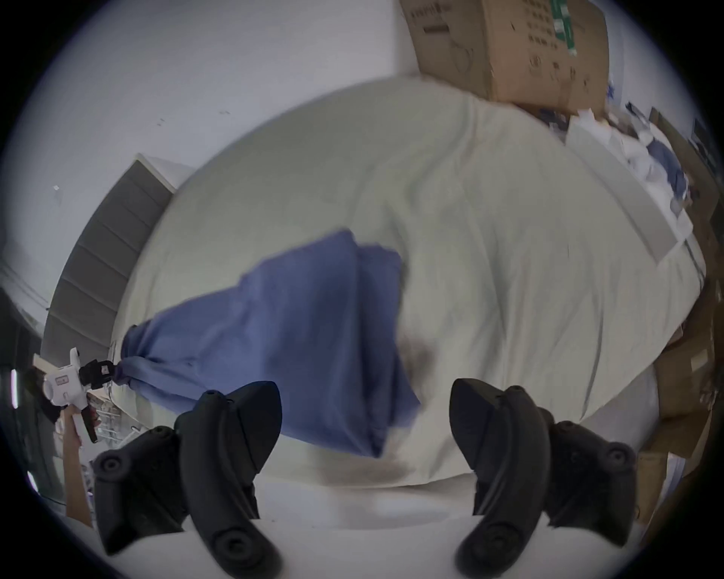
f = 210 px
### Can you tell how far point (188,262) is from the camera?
35.8 centimeters or so.

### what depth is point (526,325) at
Close to 14.9 centimeters.

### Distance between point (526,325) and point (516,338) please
Straight line: 1.5 centimeters.

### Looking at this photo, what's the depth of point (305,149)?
I'd estimate 40.1 centimeters.

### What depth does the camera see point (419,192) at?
About 24.5 centimeters.

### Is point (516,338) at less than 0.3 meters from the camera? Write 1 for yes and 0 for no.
1

